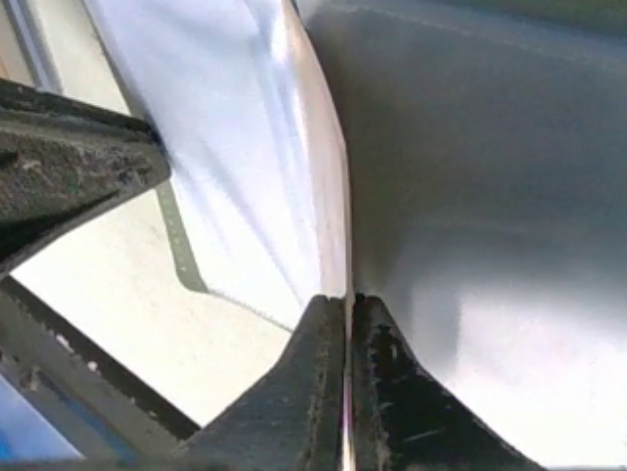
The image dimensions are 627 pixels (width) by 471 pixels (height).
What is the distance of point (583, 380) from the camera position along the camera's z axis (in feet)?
0.461

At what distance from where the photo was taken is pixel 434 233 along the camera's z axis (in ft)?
0.488

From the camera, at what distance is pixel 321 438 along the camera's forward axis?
0.084m

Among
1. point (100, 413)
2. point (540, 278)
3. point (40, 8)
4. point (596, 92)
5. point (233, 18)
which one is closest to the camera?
point (596, 92)

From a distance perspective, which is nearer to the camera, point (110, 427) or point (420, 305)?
point (420, 305)

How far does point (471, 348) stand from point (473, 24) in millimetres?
67

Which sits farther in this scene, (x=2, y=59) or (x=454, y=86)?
(x=2, y=59)

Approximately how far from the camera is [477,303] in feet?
0.496

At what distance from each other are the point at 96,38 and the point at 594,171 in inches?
5.51

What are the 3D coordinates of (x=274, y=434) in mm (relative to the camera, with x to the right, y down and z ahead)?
(-4, 20, 85)

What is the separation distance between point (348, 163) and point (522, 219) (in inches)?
1.51

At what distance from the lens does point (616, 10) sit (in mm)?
102

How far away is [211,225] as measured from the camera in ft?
0.675

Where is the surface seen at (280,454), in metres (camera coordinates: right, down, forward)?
(-0.003, 0.020, 0.079)

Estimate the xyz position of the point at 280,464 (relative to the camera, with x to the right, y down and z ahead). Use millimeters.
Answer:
(-3, 21, 77)

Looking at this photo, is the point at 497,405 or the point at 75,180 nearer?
the point at 497,405

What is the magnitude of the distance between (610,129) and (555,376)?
53 millimetres

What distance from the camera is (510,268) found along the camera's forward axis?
0.457ft

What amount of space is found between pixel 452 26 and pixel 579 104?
0.074ft

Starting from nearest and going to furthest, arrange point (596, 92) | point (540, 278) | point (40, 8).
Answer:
point (596, 92), point (540, 278), point (40, 8)

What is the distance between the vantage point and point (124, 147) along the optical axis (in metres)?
0.194

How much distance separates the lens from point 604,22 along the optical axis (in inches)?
4.09

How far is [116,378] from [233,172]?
21.1cm
